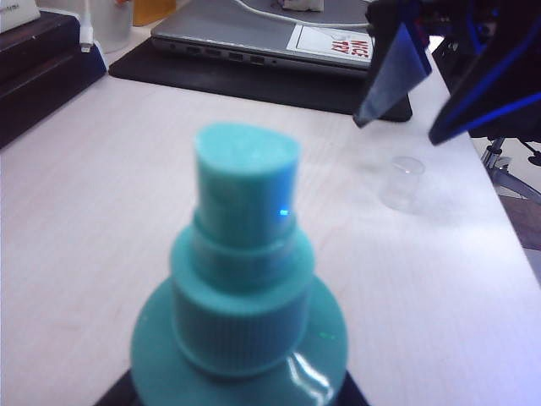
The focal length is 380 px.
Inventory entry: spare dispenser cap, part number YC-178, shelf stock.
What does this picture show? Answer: A teal, ridged, stepped cap-like object is close to the camera above a pale tabletop, with a small clear cup, a closed laptop on a black mat and dark gripper-like parts beyond it.
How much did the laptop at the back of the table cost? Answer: The photo can't tell.
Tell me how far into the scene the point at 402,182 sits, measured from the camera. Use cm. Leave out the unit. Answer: 25
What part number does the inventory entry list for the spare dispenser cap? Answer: The listed part number is YC-178.
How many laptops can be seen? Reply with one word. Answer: One
